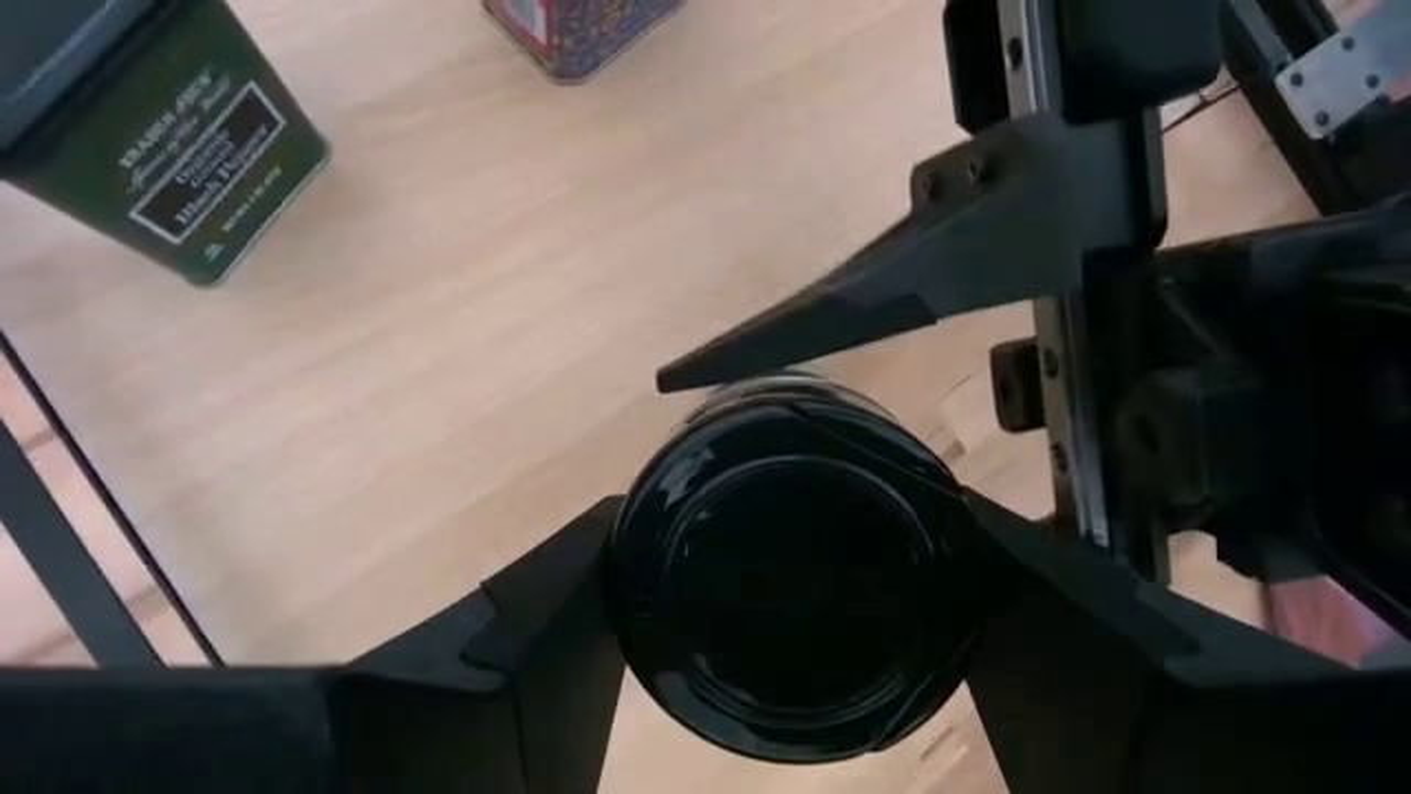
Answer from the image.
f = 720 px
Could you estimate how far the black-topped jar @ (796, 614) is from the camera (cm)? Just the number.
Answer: 8.0
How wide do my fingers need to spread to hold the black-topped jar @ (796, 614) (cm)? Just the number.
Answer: 4.3
